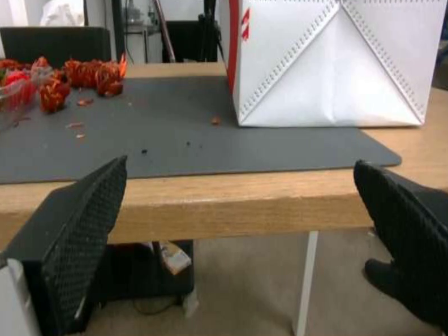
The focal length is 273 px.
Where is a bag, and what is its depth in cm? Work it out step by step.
Position in the image: (339, 34)
Edges: (238, 37), (439, 37)
Span in the image = 439 − 238 = 201 px
Real span ≈ 20.0 cm
Depth = focal length × real span / span in the image = 273 × 20.0 / 201 = 27.2 cm
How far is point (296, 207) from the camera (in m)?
0.174
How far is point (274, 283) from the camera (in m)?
1.235
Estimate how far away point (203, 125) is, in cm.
29.3
